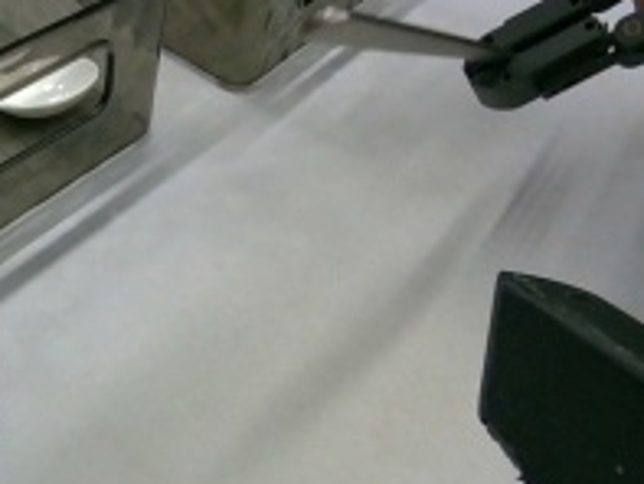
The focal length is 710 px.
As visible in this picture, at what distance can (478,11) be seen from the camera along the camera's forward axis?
0.44 meters

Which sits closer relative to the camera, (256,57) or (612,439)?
(612,439)

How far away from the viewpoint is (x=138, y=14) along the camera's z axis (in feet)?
0.78

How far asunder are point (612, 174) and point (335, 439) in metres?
0.21

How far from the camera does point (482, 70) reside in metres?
0.26

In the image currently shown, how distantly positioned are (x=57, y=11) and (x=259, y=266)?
142mm

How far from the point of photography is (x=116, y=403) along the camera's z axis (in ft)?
0.70

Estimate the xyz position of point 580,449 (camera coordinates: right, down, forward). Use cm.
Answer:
(2.9, 2.4, 8.9)

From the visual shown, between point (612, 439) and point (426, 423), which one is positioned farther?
point (426, 423)

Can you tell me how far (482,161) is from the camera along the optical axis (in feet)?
1.13

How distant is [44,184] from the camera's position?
0.817 feet

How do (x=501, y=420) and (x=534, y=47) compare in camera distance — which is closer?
(x=501, y=420)

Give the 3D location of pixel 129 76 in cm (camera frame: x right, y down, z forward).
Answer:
(-7.1, -6.1, 25.7)

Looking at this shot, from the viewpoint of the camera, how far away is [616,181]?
1.189 feet

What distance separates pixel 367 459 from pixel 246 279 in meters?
0.08

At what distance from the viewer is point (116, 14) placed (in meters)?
0.23

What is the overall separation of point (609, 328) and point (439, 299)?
0.19 metres
